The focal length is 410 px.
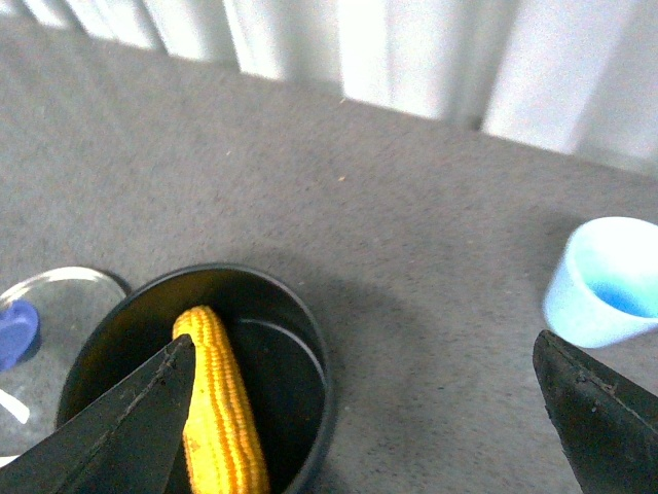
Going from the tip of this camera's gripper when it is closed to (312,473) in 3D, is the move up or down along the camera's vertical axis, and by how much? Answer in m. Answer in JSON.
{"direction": "down", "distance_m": 0.096}

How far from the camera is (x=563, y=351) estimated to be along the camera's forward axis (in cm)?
8.9

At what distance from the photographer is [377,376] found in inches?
12.33

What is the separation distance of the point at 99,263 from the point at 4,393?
5.20 inches

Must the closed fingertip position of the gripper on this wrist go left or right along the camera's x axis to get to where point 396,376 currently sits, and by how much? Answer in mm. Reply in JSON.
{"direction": "right", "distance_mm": 43}

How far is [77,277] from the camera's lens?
1.298 ft

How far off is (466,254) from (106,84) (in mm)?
532

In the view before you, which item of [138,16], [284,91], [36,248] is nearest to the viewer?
[36,248]

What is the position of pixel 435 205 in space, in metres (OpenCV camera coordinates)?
(0.101, -0.044, 0.390)

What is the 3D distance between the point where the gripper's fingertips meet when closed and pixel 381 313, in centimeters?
24.3

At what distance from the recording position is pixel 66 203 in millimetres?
457

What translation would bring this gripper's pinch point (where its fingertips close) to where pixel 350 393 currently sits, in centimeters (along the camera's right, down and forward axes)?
(0.8, 8.4, 20.8)

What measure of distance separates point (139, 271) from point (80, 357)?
144mm

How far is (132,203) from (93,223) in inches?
1.78

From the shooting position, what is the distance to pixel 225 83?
0.530 metres

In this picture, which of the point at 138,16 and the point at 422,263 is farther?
the point at 138,16

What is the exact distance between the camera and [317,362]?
12.47 inches

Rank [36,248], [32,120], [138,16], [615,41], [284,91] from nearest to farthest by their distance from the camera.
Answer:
[615,41] → [36,248] → [284,91] → [32,120] → [138,16]

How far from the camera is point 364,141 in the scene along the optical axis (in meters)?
0.442

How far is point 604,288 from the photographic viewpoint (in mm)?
304

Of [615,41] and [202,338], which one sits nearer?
[202,338]

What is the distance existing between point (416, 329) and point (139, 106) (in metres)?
0.455

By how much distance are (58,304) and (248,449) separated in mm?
253

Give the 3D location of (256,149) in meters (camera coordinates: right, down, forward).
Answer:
(-0.082, -0.114, 0.459)

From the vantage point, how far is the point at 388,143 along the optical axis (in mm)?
436

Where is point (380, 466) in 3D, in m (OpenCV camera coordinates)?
(0.036, 0.149, 0.281)
